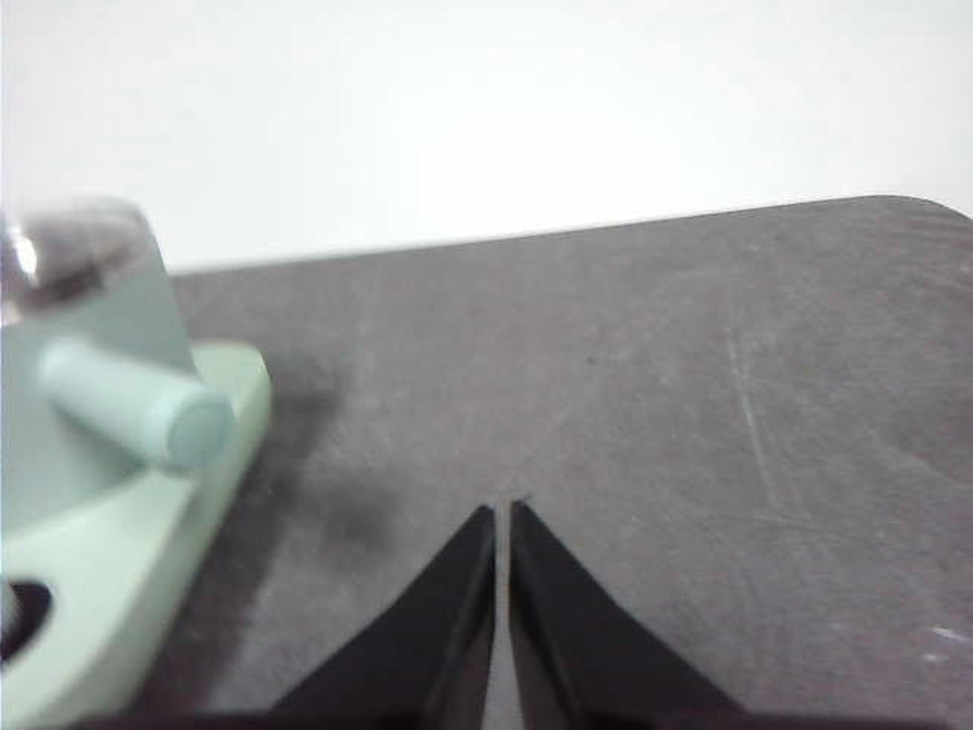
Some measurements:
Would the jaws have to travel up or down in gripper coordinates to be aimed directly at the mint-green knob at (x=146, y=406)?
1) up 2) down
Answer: 2)
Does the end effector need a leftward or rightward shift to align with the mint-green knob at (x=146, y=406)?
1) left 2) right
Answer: 1)
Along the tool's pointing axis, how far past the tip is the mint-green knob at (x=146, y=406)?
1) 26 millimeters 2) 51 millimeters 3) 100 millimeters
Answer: 3)
